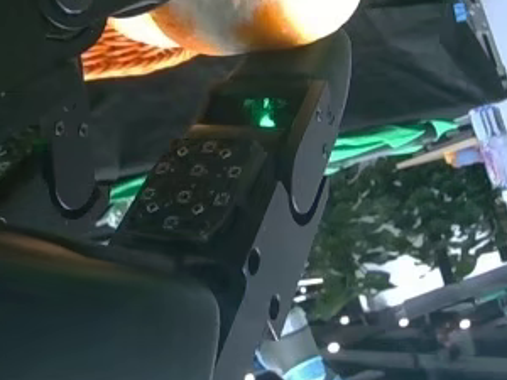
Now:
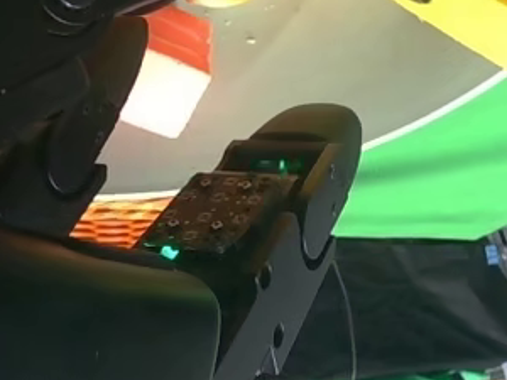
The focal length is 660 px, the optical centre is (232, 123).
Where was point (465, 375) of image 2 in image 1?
[436, 124]
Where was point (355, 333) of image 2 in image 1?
hidden
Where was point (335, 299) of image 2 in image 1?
hidden
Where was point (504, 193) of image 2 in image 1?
out of view
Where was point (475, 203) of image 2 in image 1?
out of view
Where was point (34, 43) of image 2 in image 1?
on the gripper
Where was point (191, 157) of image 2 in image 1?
out of view
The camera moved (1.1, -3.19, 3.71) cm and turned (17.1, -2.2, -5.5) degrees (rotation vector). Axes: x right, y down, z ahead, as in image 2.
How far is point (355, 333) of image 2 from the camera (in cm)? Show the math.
In image 1: hidden, so can't triangulate
Estimated depth ~ 92.3 cm
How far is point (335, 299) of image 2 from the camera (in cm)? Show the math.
In image 1: hidden, so can't triangulate
Estimated depth ~ 93.5 cm
